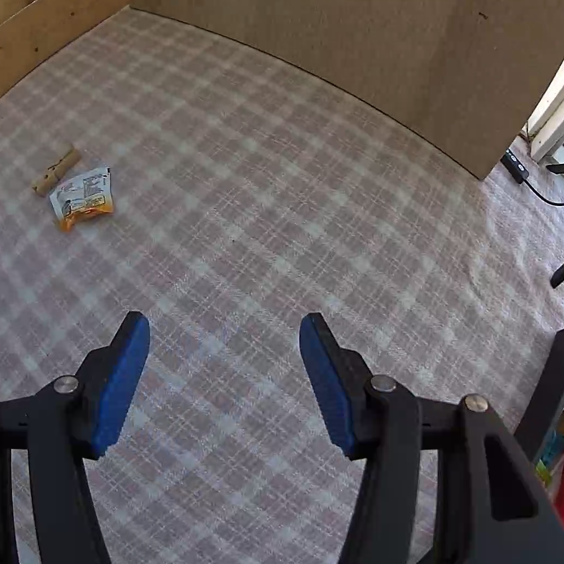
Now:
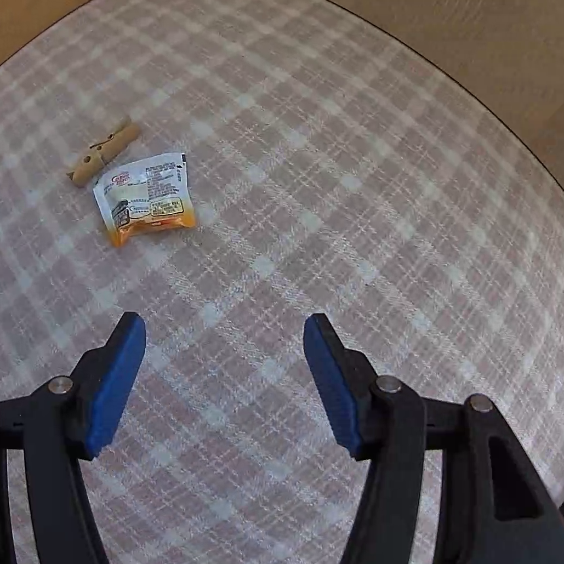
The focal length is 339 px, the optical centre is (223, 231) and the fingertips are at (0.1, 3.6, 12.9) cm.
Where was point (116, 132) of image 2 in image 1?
[64, 157]
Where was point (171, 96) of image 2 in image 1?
[101, 128]
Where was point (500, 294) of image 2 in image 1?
[376, 251]
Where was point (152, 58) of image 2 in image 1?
[91, 102]
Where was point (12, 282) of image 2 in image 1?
out of view
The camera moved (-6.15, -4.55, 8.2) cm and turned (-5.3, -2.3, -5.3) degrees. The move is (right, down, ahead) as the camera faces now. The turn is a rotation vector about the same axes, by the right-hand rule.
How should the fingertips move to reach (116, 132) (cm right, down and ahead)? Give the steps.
Match in image 1: (64, 157)
Lens distortion: too large to triangulate
Depth ≈ 21.5 cm
Right of the camera ≈ -7.2 cm
Down from the camera ≈ -6.7 cm
Offset = (right, down, depth) − fingertips = (-7.2, -6.7, 21.5) − (0.1, 3.6, 12.9) = (-7.3, -10.3, 8.6) cm
Between the fingers? no
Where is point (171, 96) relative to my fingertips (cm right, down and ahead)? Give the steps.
Match in image 1: (101, 128)
Lens distortion: too large to triangulate
Depth ≈ 23.2 cm
Right of the camera ≈ -3.8 cm
Down from the camera ≈ -9.9 cm
Offset = (right, down, depth) − fingertips = (-3.8, -9.9, 23.2) − (0.1, 3.6, 12.9) = (-3.9, -13.5, 10.3) cm
Between the fingers? no
